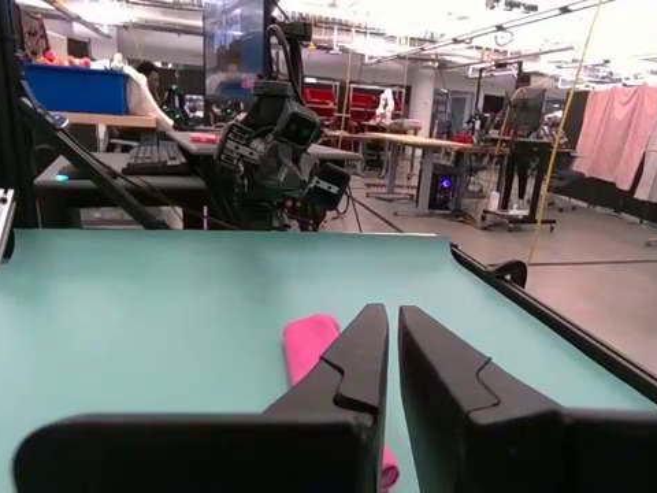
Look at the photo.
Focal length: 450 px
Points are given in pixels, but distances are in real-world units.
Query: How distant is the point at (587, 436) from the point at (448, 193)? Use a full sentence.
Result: As the crow flies, the point at (448, 193) to the point at (587, 436) is 487.6 centimeters.
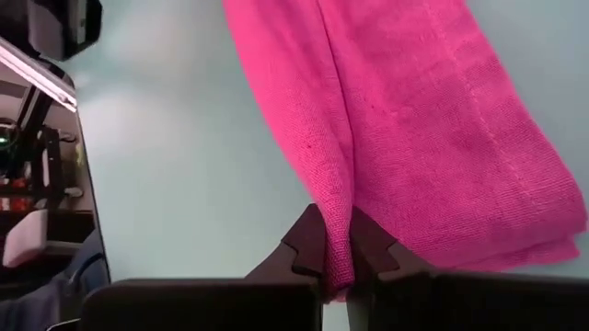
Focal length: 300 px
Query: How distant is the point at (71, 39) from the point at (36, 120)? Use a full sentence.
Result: As the crow flies, the point at (36, 120) to the point at (71, 39) is 37.3 centimeters.
